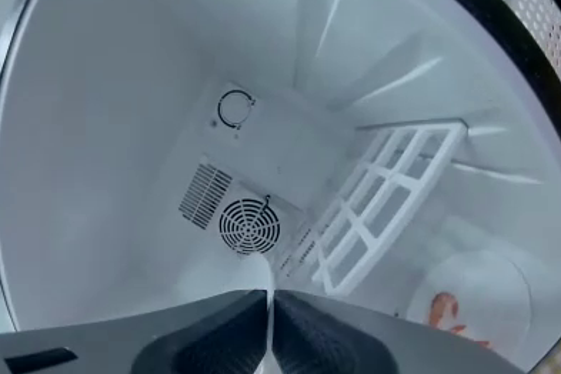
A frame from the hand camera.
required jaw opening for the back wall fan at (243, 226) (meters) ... 0.083
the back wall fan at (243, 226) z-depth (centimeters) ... 27.8
